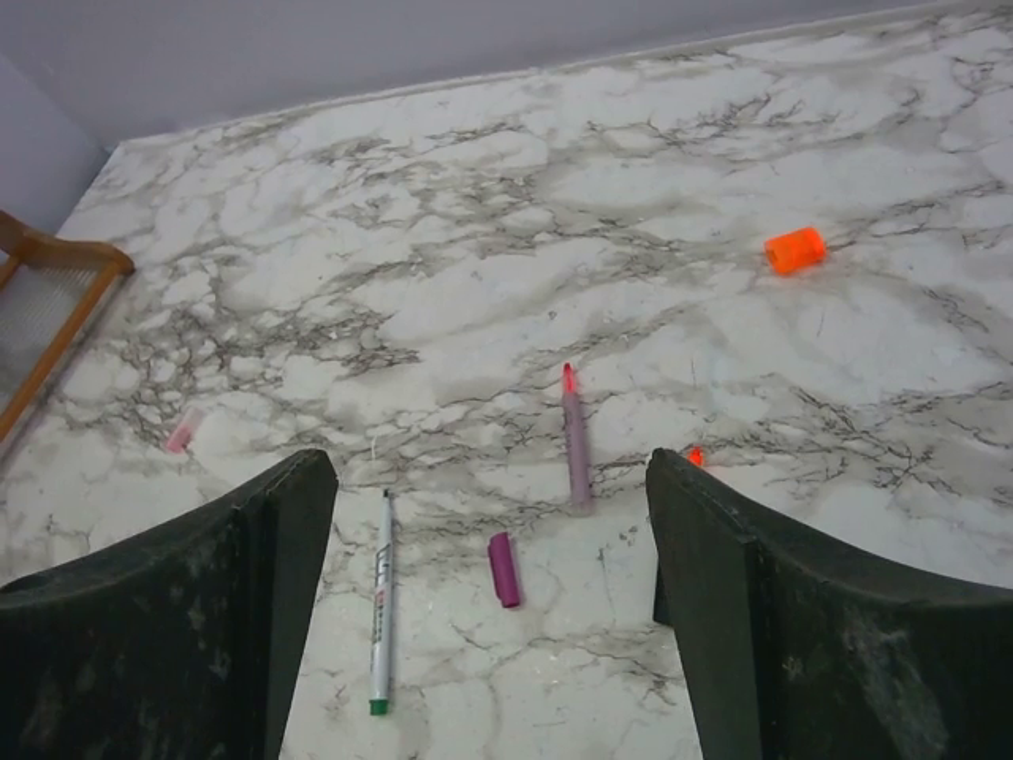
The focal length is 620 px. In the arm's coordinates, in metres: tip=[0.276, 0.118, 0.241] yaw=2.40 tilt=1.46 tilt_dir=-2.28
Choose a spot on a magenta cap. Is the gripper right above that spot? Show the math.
Magenta cap: pixel (504, 569)
Where the gripper would land: (632, 644)
Error right in the picture ≈ -0.068 m
Error up in the picture ≈ 0.045 m
Picture right, in the arm's axes = (cos(yaw), sin(yaw)) = (cos(2.40), sin(2.40)) = (-0.737, 0.675)
Picture up, in the arm's axes = (-sin(yaw), cos(yaw)) = (-0.675, -0.737)
Move = error right × picture right + error up × picture up = -0.068 × (-0.737, 0.675) + 0.045 × (-0.675, -0.737) = (0.020, -0.079) m
New position = tip + move = (0.276, 0.118) + (0.020, -0.079) = (0.296, 0.039) m
Distance to move = √(0.020² + (-0.079)²) = 0.081 m
Lined up (within 0.02 m)? 0.081 ≥ 0.02, so no
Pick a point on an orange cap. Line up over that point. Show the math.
Orange cap: pixel (793, 249)
Where the gripper would land: (632, 644)
Error right in the picture ≈ 0.137 m
Error up in the picture ≈ 0.230 m
Picture right, in the arm's axes = (cos(yaw), sin(yaw)) = (cos(2.40), sin(2.40)) = (-0.737, 0.675)
Picture up, in the arm's axes = (-sin(yaw), cos(yaw)) = (-0.675, -0.737)
Move = error right × picture right + error up × picture up = 0.137 × (-0.737, 0.675) + 0.230 × (-0.675, -0.737) = (-0.256, -0.077) m
New position = tip + move = (0.276, 0.118) + (-0.256, -0.077) = (0.020, 0.041) m
Distance to move = √((-0.256)² + (-0.077)²) = 0.267 m
Lined up already (within 0.02 m)? 0.267 ≥ 0.02, so no
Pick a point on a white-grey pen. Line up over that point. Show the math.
White-grey pen: pixel (380, 599)
Where the gripper would land: (632, 644)
Error right in the picture ≈ -0.149 m
Error up in the picture ≈ 0.035 m
Picture right, in the arm's axes = (cos(yaw), sin(yaw)) = (cos(2.40), sin(2.40)) = (-0.737, 0.675)
Picture up, in the arm's axes = (-sin(yaw), cos(yaw)) = (-0.675, -0.737)
Move = error right × picture right + error up × picture up = -0.149 × (-0.737, 0.675) + 0.035 × (-0.675, -0.737) = (0.086, -0.126) m
New position = tip + move = (0.276, 0.118) + (0.086, -0.126) = (0.362, -0.008) m
Distance to move = √(0.086² + (-0.126)²) = 0.153 m
Lined up already (within 0.02 m)? 0.153 ≥ 0.02, so no
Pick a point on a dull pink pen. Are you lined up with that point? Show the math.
Dull pink pen: pixel (575, 445)
Where the gripper would land: (632, 644)
Error right in the picture ≈ -0.020 m
Error up in the picture ≈ 0.117 m
Picture right, in the arm's axes = (cos(yaw), sin(yaw)) = (cos(2.40), sin(2.40)) = (-0.737, 0.675)
Picture up, in the arm's axes = (-sin(yaw), cos(yaw)) = (-0.675, -0.737)
Move = error right × picture right + error up × picture up = -0.020 × (-0.737, 0.675) + 0.117 × (-0.675, -0.737) = (-0.064, -0.100) m
New position = tip + move = (0.276, 0.118) + (-0.064, -0.100) = (0.212, 0.018) m
Distance to move = √((-0.064)² + (-0.100)²) = 0.119 m
Lined up (within 0.02 m)? 0.119 ≥ 0.02, so no
